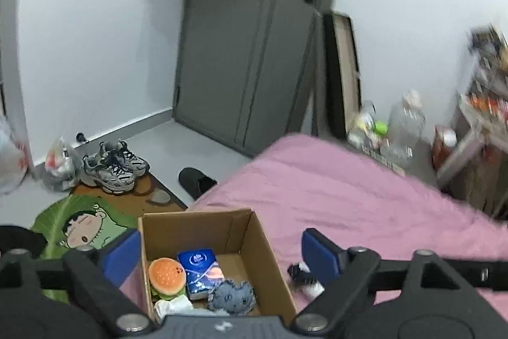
(1) dist the pink bed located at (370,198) to the small grey plush located at (231,297)?
Solution: ~41.7 cm
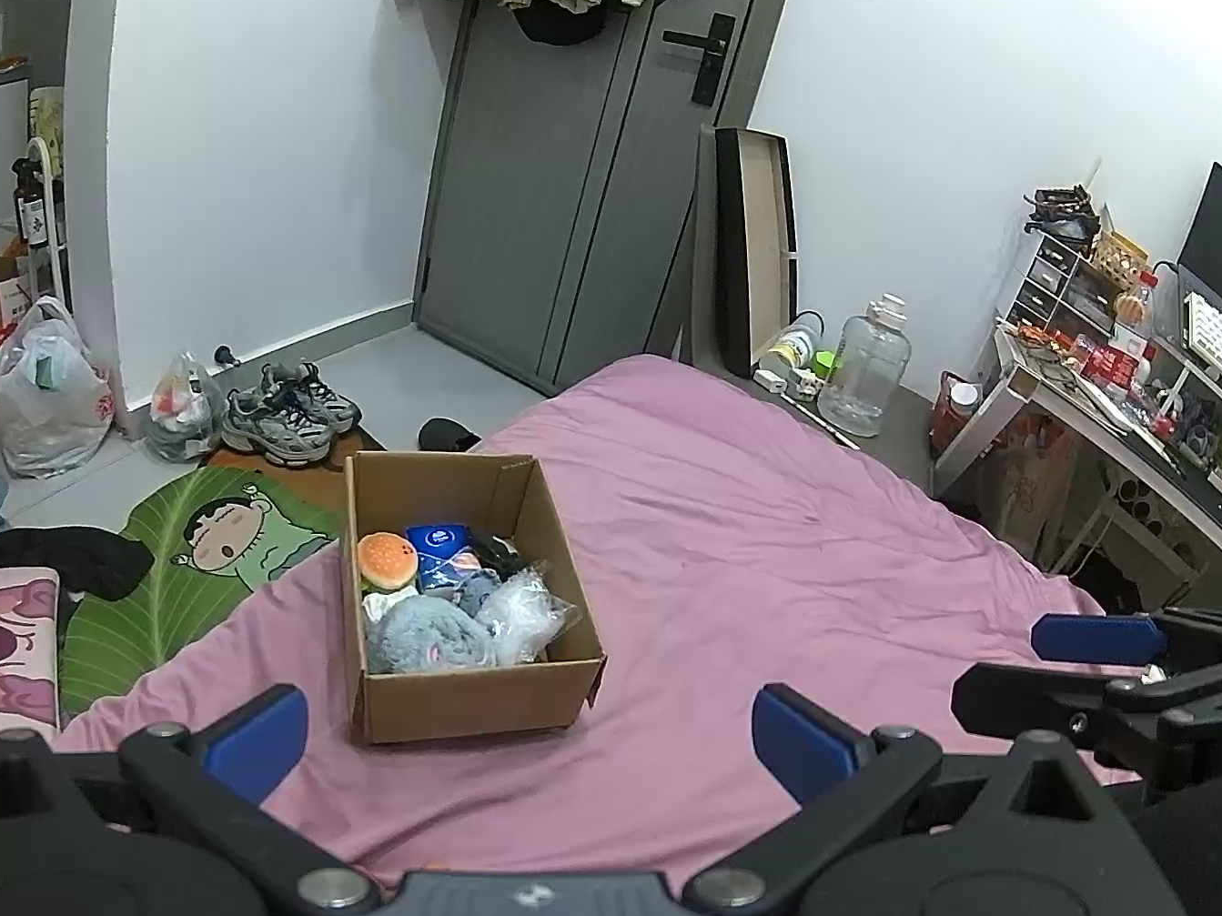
(2) dist the grey-blue fluffy plush located at (428,641) to the blue packet located at (439,543)?
Solution: ~13.9 cm
